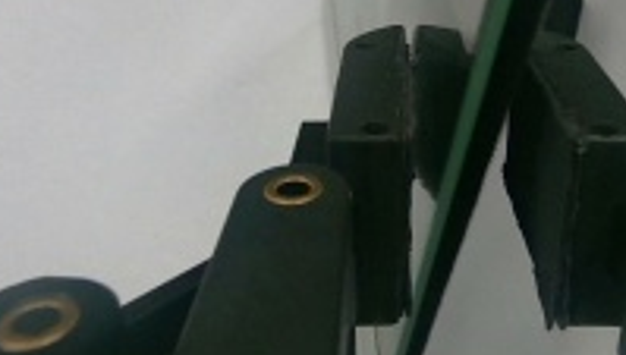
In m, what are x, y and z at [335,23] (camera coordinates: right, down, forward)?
(0.008, -0.054, 0.239)

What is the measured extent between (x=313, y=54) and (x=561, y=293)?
0.605ft

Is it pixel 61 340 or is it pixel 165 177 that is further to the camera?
pixel 165 177

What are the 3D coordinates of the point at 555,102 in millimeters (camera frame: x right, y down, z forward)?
(30, -9, 81)

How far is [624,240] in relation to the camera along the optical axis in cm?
7.8

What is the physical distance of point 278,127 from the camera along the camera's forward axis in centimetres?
23.7

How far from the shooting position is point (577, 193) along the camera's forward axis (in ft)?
0.251

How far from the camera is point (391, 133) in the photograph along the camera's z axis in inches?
3.23

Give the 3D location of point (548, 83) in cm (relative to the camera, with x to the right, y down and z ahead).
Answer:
(3.0, -1.2, 8.5)

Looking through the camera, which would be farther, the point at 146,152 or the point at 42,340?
the point at 146,152

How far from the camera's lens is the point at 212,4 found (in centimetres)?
28.5

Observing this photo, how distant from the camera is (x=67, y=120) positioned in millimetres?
264

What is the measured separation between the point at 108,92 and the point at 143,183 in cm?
5.0

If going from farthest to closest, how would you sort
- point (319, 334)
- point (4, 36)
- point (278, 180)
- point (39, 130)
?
point (4, 36)
point (39, 130)
point (278, 180)
point (319, 334)

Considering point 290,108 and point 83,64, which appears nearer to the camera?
point 290,108

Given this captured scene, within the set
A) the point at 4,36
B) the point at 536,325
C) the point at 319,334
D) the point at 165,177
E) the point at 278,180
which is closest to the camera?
the point at 319,334

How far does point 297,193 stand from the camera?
80 millimetres

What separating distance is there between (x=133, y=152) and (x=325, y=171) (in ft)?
0.586

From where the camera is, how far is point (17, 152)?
26.1 cm

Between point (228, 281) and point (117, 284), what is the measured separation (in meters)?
0.161

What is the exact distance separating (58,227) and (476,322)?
138mm

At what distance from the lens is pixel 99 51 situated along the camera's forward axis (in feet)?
0.930

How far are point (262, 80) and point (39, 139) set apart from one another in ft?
0.270
